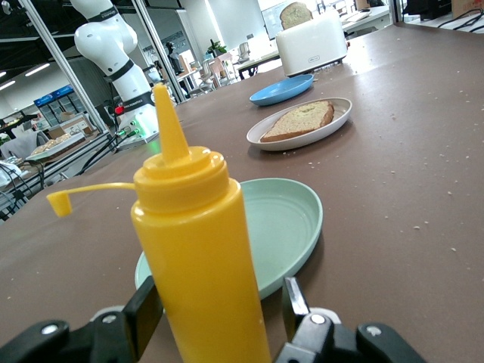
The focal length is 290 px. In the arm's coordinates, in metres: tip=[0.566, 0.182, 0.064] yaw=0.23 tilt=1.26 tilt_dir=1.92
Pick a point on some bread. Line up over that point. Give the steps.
Bread: pixel (311, 116)
Going straight down, the gripper lands at: (266, 361)
Error right in the picture ≈ 0.132 m
Error up in the picture ≈ 0.409 m
Picture right, in the arm's axes = (cos(yaw), sin(yaw)) = (cos(0.23), sin(0.23)) = (0.974, 0.228)
Picture up, in the arm's axes = (-sin(yaw), cos(yaw)) = (-0.228, 0.974)
Move = error right × picture right + error up × picture up = 0.132 × (0.974, 0.228) + 0.409 × (-0.228, 0.974) = (0.035, 0.428) m
Target = tip + move = (0.566, 0.182) + (0.035, 0.428) = (0.601, 0.610) m
Distance to move = √(0.035² + 0.428²) = 0.429 m
Lined up already (within 0.02 m)? 0.429 ≥ 0.02, so no
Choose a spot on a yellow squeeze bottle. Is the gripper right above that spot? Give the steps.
Yellow squeeze bottle: pixel (187, 212)
Going straight down, the gripper lands at: (266, 361)
Error right in the picture ≈ 0.017 m, ignoring height (the point only appears left of the landing spot because of the viewpoint)
Error up in the picture ≈ -0.033 m, ignoring height (the point only appears above the landing spot because of the viewpoint)
Picture right, in the arm's axes = (cos(yaw), sin(yaw)) = (cos(0.23), sin(0.23)) = (0.974, 0.228)
Picture up, in the arm's axes = (-sin(yaw), cos(yaw)) = (-0.228, 0.974)
Move = error right × picture right + error up × picture up = 0.017 × (0.974, 0.228) + (-0.033) × (-0.228, 0.974) = (0.024, -0.028) m
Target = tip + move = (0.566, 0.182) + (0.024, -0.028) = (0.590, 0.154) m
Distance to move = √(0.024² + (-0.028)²) = 0.037 m
Lined up (within 0.02 m)? 0.037 ≥ 0.02, so no
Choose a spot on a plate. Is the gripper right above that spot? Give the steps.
Plate: pixel (283, 208)
Going straight down, the gripper lands at: (266, 361)
Error right in the picture ≈ 0.037 m
Error up in the picture ≈ 0.160 m
Picture right, in the arm's axes = (cos(yaw), sin(yaw)) = (cos(0.23), sin(0.23)) = (0.974, 0.228)
Picture up, in the arm's axes = (-sin(yaw), cos(yaw)) = (-0.228, 0.974)
Move = error right × picture right + error up × picture up = 0.037 × (0.974, 0.228) + 0.160 × (-0.228, 0.974) = (0.000, 0.164) m
Target = tip + move = (0.566, 0.182) + (0.000, 0.164) = (0.566, 0.346) m
Distance to move = √(0.000² + 0.164²) = 0.164 m
Lined up (within 0.02 m)? 0.164 ≥ 0.02, so no
